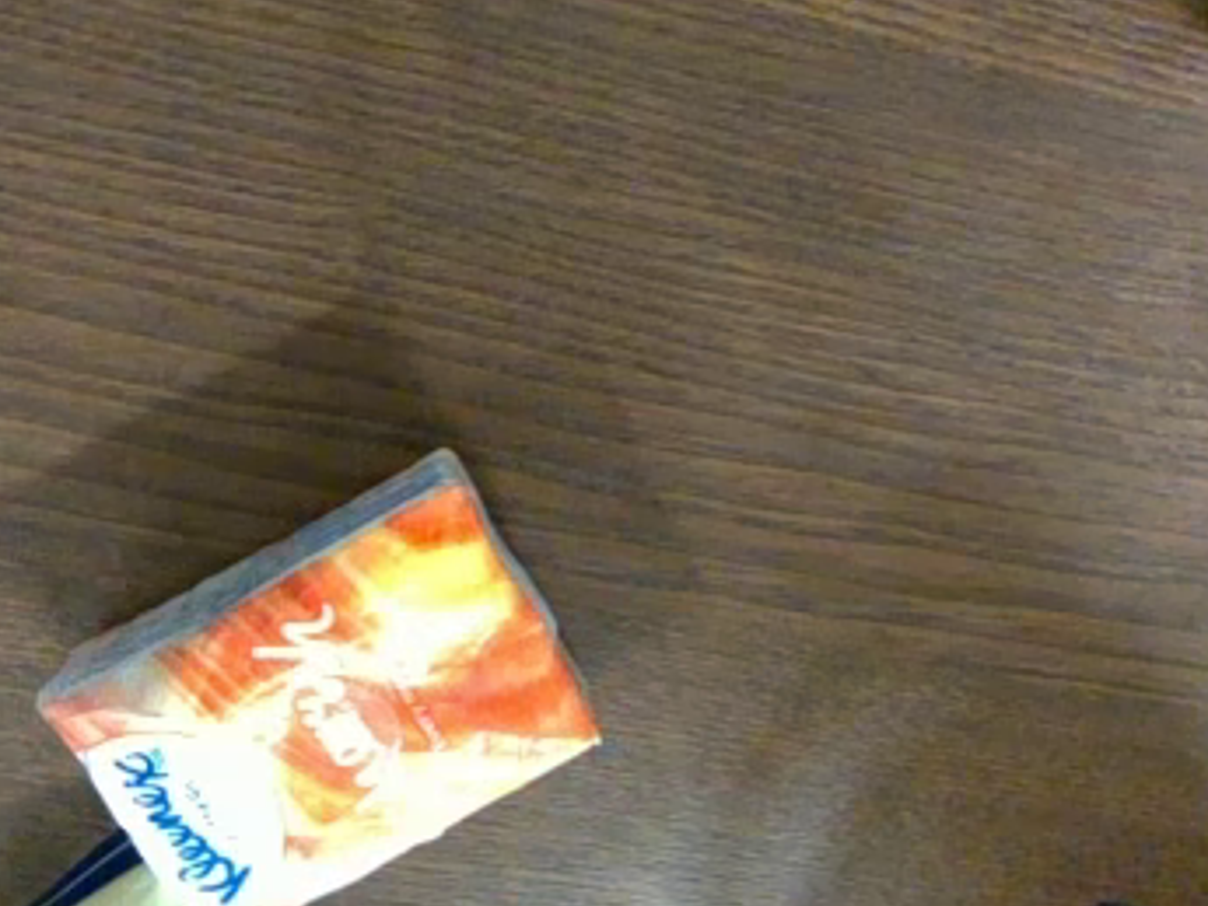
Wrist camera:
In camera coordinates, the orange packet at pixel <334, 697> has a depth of 6.8 inches.
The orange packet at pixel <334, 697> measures 2.9 inches across.
